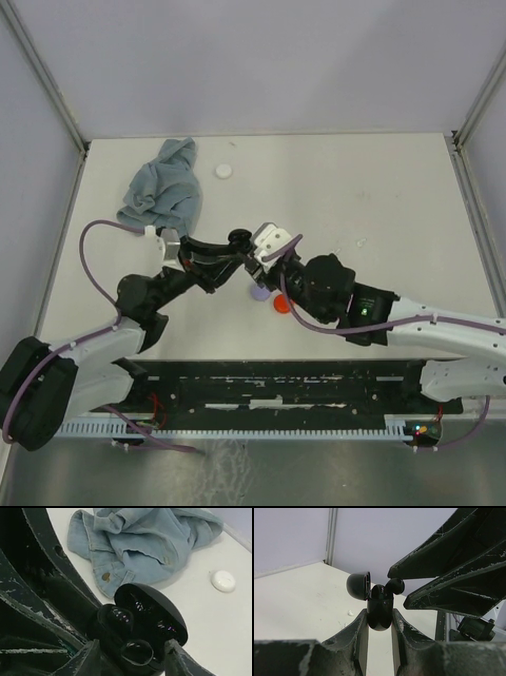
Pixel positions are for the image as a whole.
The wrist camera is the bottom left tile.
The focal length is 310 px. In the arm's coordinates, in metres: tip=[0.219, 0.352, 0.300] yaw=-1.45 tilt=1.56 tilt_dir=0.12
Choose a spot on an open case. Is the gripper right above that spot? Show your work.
Open case: pixel (156, 615)
Spot straight below the gripper: (128, 655)
Gap right in the image ≈ 0.013 m
Gap up in the image ≈ 0.021 m
Image right, in the arm's axes = (cos(yaw), sin(yaw)) = (cos(-1.45), sin(-1.45)) = (0.121, -0.993)
Image up, in the arm's axes = (-sin(yaw), cos(yaw)) = (0.993, 0.121)
Move = gap right × image right + gap up × image up = 0.013 × (0.121, -0.993) + 0.021 × (0.993, 0.121) = (0.022, -0.010) m
Target = tip + move = (0.219, 0.352) + (0.022, -0.010) = (0.241, 0.342) m
Distance to move = √(0.022² + (-0.010)²) = 0.024 m
Lined up (within 0.02 m)? 0.024 ≥ 0.02, so no
